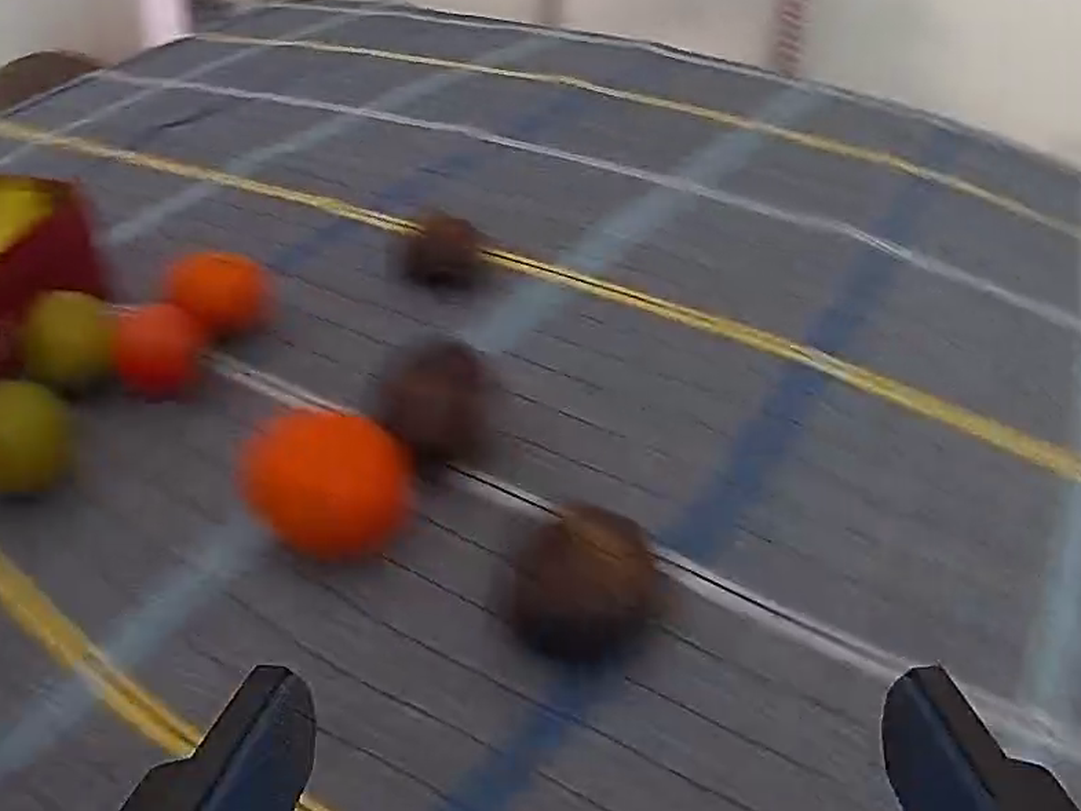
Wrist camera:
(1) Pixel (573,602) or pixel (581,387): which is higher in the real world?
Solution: pixel (573,602)
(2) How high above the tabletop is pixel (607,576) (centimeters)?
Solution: 2
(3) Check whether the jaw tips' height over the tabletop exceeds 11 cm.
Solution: no
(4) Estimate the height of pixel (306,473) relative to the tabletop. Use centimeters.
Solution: 3
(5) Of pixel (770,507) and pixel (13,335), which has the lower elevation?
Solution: pixel (770,507)
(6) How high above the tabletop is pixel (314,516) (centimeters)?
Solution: 2
